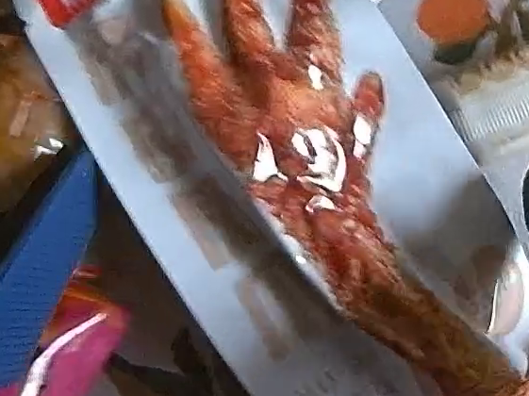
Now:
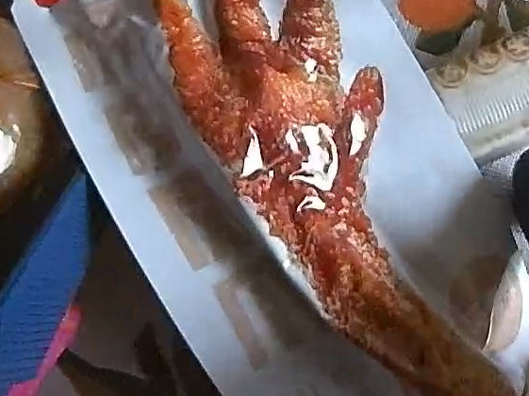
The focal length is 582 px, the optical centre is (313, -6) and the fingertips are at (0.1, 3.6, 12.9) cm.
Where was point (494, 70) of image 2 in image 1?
[507, 77]
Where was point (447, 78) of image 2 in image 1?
[464, 86]
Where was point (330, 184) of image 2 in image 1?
[338, 184]
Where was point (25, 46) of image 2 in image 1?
[42, 64]
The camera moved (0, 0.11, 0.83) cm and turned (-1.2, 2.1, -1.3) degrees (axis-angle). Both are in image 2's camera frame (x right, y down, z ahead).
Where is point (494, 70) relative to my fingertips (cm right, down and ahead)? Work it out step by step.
In image 1: (507, 77)
Lens distortion: too large to triangulate
Depth ≈ 11.7 cm
Right of the camera ≈ 3.8 cm
Down from the camera ≈ 1.6 cm
From the fingertips = (right, down, depth) − fingertips = (3.8, 1.6, 11.7) − (0.1, 3.6, 12.9) = (3.7, -2.0, -1.2) cm
Would the fingertips close on that exact spot? no
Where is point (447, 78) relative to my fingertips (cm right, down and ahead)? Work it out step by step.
In image 1: (464, 86)
Lens distortion: too large to triangulate
Depth ≈ 11.6 cm
Right of the camera = (x − centre x) × depth / focal length = (447 − 313) × 11.6 / 582 = 2.7 cm
Down from the camera = (y − centre y) × depth / focal length = (78 − (-6)) × 11.6 / 582 = 1.7 cm
From the fingertips = (right, down, depth) − fingertips = (2.7, 1.7, 11.6) − (0.1, 3.6, 12.9) = (2.6, -1.9, -1.3) cm
Would the fingertips close on that exact spot? no
